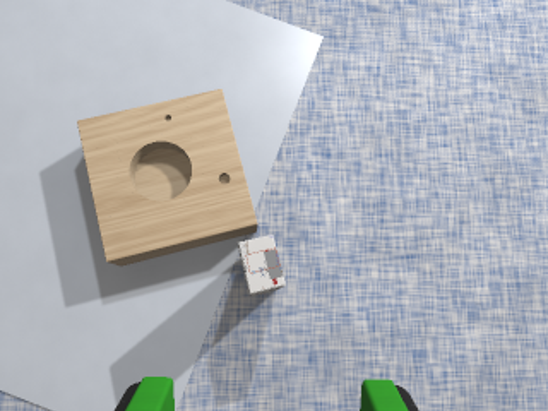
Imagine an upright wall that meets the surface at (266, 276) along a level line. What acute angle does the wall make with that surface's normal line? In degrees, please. about 0 deg
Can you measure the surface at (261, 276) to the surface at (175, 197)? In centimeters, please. about 11.4 cm
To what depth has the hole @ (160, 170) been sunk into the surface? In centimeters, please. about 1.7 cm
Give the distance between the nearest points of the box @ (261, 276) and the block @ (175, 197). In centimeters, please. about 2.0 cm
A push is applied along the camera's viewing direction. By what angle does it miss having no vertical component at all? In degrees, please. about 76 deg
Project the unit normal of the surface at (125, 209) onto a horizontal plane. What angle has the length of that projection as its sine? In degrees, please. about 0 deg
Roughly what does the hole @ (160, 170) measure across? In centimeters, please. about 5.3 cm
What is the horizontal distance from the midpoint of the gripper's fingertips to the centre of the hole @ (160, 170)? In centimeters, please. about 16.4 cm
